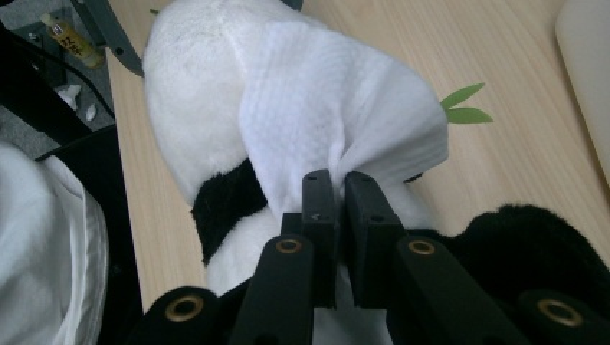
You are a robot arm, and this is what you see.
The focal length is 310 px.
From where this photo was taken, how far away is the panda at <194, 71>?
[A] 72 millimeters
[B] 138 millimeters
B
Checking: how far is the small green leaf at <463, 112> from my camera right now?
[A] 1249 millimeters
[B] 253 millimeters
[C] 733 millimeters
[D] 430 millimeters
B
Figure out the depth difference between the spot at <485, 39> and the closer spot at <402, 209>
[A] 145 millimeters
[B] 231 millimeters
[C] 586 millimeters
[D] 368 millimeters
A
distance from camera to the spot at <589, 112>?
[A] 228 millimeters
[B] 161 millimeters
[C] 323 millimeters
A
